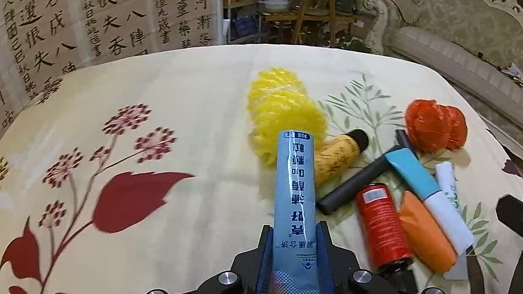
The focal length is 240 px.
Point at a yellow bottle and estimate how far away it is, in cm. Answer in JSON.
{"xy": [336, 161], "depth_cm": 15.5}
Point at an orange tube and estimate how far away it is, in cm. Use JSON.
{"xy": [427, 235], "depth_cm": 12.6}
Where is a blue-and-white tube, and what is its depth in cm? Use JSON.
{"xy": [427, 192], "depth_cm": 14.6}
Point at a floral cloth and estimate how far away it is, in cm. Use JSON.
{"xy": [115, 184], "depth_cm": 14.8}
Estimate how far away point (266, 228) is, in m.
0.111
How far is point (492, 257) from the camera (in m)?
0.130
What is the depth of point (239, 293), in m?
0.074
